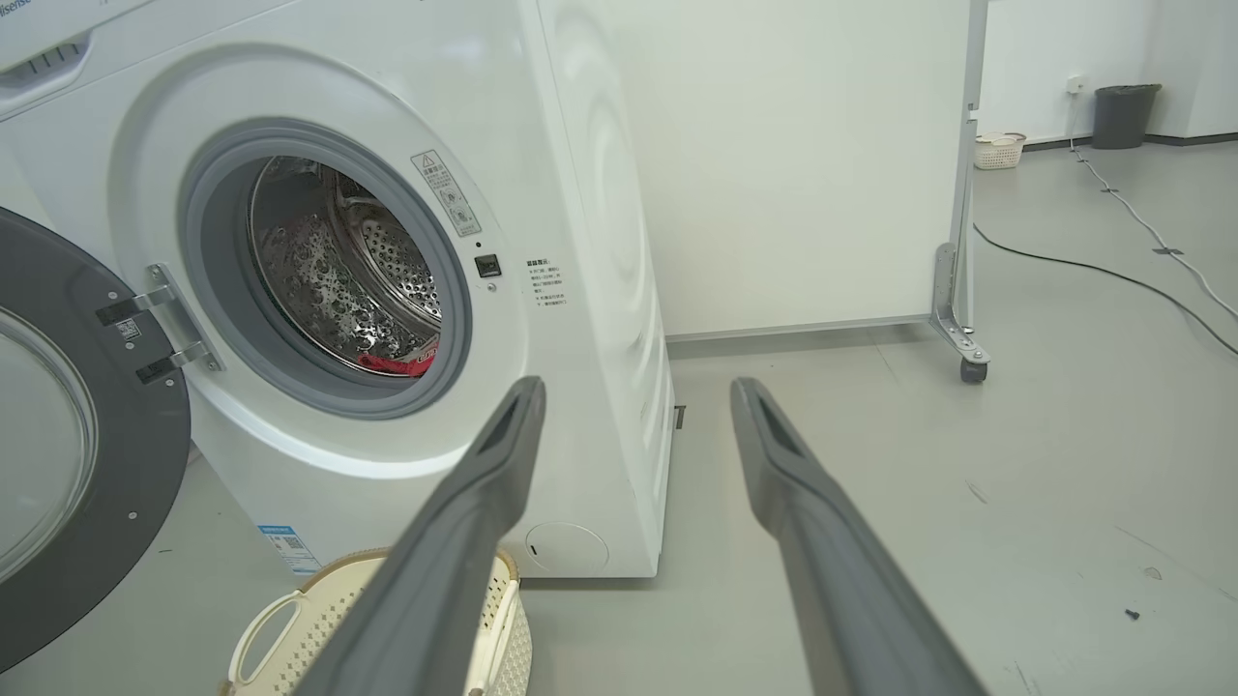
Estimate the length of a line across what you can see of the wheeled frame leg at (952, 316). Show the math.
True size ≈ 26.0 cm
Edges: (935, 257), (972, 382)
Apparent size = √((972 − 935)² + (382 − 257)²) = 130 px
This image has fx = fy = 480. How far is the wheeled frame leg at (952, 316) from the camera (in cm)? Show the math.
Depth = focal length × true size / apparent size = 480 × 26.0 / 130 = 96.0 cm
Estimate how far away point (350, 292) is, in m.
0.691
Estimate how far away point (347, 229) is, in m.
0.702
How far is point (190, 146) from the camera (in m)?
0.440
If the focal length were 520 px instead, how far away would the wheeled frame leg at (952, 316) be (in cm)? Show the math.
Depth = focal length × true size / apparent size = 520 × 26.0 / 130 = 104.0 cm
